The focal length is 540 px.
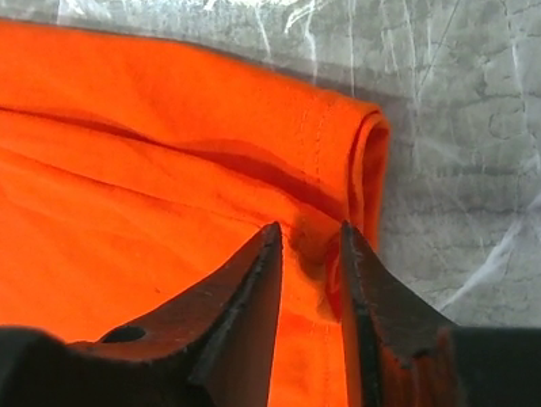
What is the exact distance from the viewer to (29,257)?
0.799 feet

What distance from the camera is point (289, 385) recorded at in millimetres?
208

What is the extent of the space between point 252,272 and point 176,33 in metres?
0.104

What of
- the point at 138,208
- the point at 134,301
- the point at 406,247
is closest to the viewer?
the point at 406,247

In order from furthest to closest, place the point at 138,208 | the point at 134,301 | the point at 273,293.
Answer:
the point at 134,301
the point at 138,208
the point at 273,293

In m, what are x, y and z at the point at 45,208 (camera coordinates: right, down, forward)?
(-0.090, 0.002, 0.224)

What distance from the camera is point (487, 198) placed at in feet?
0.520

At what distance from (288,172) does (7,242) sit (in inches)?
5.66

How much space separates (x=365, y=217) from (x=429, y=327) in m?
0.093

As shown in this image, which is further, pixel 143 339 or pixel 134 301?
pixel 134 301

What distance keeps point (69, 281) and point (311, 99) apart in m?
0.140

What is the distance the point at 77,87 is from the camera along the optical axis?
0.191 metres

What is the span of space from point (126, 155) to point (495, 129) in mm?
125

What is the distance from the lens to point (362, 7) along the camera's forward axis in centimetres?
15.3

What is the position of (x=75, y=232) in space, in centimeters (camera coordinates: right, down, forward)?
(-7.8, 1.1, 22.6)

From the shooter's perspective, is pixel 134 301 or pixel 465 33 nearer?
pixel 465 33

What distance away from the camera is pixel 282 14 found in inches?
6.43

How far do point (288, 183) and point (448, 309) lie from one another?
2.71 inches

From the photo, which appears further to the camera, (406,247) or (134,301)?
(134,301)

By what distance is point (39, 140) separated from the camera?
0.679 ft

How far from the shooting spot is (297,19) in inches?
6.38

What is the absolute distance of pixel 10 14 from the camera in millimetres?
204

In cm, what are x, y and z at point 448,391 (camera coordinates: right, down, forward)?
(1.1, 1.2, 3.2)
